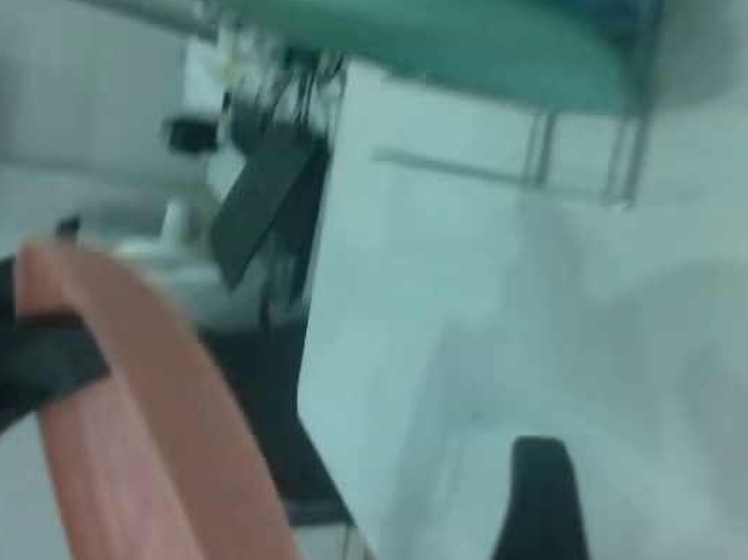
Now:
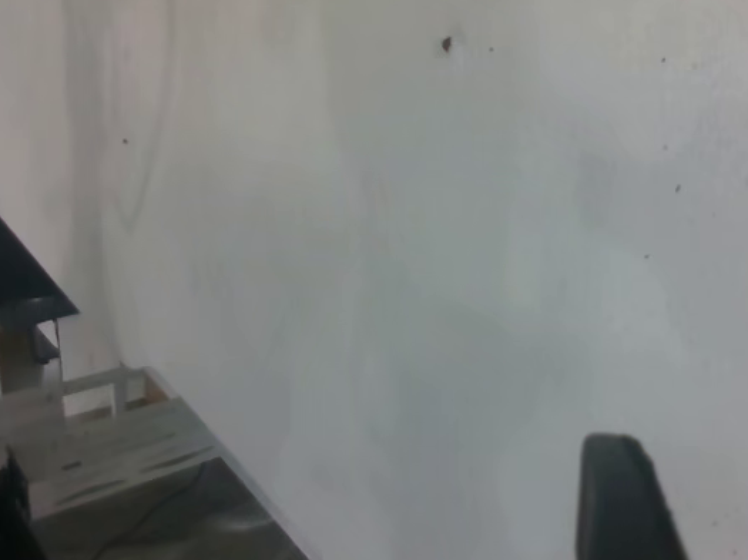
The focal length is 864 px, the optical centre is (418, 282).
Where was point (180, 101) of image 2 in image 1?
[548, 399]
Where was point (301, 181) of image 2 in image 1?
[684, 517]
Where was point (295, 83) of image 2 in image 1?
[696, 420]
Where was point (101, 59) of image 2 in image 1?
[468, 339]
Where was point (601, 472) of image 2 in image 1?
on the gripper
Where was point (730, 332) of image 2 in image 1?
out of view
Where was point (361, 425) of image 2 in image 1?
out of view
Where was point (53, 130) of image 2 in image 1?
[397, 385]
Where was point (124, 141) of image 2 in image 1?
[474, 416]
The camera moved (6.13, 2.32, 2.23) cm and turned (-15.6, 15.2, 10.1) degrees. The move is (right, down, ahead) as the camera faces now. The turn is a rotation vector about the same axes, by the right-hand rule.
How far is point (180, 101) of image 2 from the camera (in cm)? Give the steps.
Match in image 1: (548, 399)
Lens distortion: small
Corrected for the turn = (548, 399) rotated by (15.6, -15.2, -10.1) degrees = (315, 158)
Parallax in x = 315 − 180 = 135 px
Pixels from centre = 315 − 418 = -103 px
Depth = (focal length × move right − pixels from centre × move ahead) / parallax = (864 × 6.13 − (-103) × 2.23) / 135 = (5296.32 − (-229.69)) / 135 = 5526.01 / 135 = 40.9 cm
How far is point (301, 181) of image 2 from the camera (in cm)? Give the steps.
Match in image 1: (684, 517)
Lens distortion: small
Corrected for the turn = (684, 517) rotated by (15.6, -15.2, -10.1) degrees = (457, 244)
Parallax in x = 457 − 301 = 156 px
Pixels from centre = 457 − 418 = 39 px
Depth = (focal length × move right − pixels from centre × move ahead) / parallax = (864 × 6.13 − 39 × 2.23) / 156 = (5296.32 − 86.97) / 156 = 5209.35 / 156 = 33.4 cm
